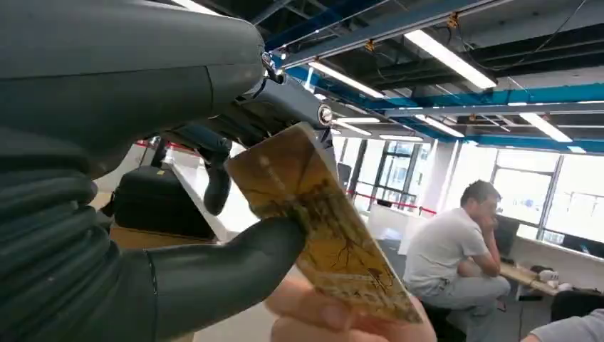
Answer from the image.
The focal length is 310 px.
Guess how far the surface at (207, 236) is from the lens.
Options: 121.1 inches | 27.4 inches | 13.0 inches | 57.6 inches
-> 27.4 inches
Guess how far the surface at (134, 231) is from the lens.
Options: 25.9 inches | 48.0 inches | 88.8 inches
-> 25.9 inches
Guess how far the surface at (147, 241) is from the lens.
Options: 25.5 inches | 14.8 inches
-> 25.5 inches
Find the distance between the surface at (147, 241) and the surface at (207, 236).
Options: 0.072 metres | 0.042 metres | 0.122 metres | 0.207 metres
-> 0.122 metres
